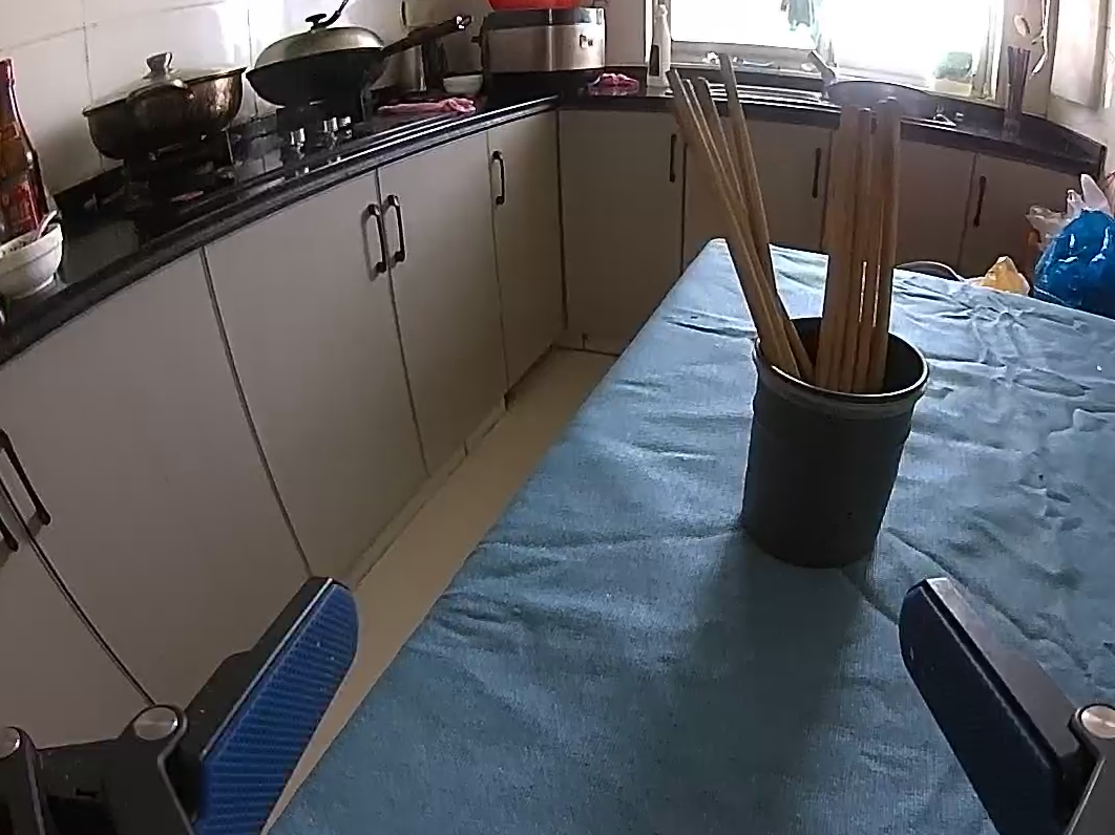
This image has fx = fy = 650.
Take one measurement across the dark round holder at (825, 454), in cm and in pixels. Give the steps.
Physical span ≈ 7.1 cm
Edges: (749, 442), (901, 455)
Span in pixels = √((901 − 749)² + (455 − 442)²) = 153 px
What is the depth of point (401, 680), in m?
0.239
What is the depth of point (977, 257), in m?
1.433
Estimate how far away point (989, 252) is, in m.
1.412
